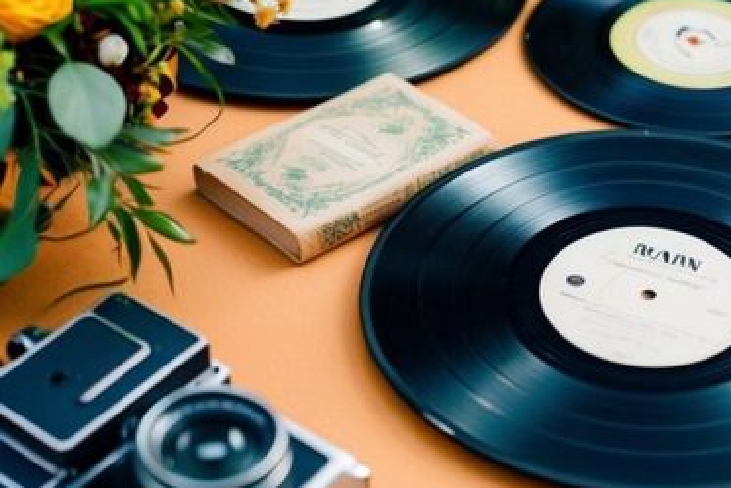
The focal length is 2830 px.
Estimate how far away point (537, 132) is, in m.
2.03
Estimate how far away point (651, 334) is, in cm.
182.9
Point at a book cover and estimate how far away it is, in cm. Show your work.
Position in the image: (340, 165)
Opposite edges: (218, 204), (473, 122)
Size in pixels = √((473 - 218)² + (204 - 122)²) = 268 px
Physical size ≈ 18.5 cm
Distance = focal length × physical size / size in pixels = 2830 × 18.5 / 268 = 195.4 cm
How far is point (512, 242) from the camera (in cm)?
189.5
